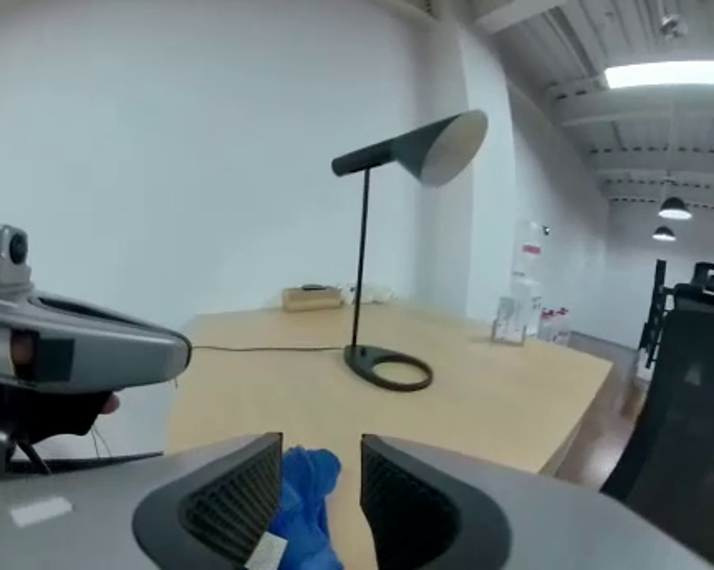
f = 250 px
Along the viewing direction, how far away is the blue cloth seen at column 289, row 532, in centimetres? About 12.3 centimetres.
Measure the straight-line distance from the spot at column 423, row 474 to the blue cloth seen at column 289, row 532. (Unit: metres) About 0.145 metres.
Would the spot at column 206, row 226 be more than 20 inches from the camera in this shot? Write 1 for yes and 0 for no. 1
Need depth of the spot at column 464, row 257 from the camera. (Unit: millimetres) About 1330 millimetres.
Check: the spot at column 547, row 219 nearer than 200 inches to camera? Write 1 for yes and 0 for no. 1
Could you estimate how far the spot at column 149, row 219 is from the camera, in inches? About 30.0 inches.
